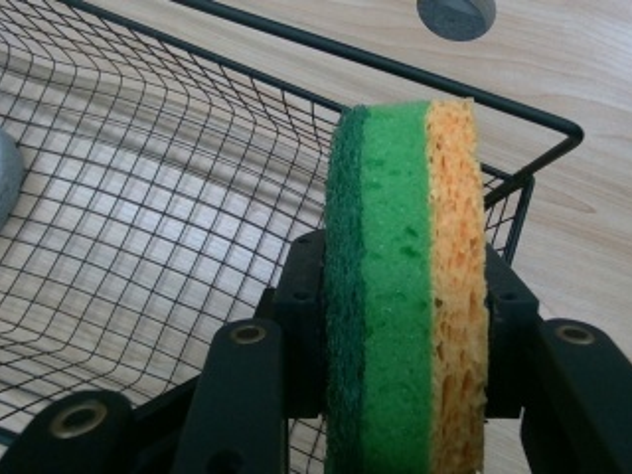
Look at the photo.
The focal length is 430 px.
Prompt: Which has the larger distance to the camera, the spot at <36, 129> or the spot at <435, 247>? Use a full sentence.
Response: Of the spot at <36, 129> and the spot at <435, 247>, the more distant from the viewpoint is the spot at <36, 129>.

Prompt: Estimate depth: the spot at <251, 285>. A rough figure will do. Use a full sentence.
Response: From the viewpoint of this photo, the spot at <251, 285> is 9 in away.

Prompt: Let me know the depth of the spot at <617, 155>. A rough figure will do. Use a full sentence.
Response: Along the camera's viewing axis, the spot at <617, 155> is 9 in out.

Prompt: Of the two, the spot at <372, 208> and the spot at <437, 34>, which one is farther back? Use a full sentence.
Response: Of the spot at <372, 208> and the spot at <437, 34>, the one farther from the camera is the spot at <437, 34>.

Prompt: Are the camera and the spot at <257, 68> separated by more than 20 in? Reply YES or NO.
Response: NO

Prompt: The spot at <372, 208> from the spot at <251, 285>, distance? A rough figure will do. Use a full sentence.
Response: The spot at <251, 285> lies at a distance from the spot at <372, 208> of about 6 in.

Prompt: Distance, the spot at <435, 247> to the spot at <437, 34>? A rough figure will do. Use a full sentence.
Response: As the crow flies, the spot at <435, 247> to the spot at <437, 34> is 9 in.

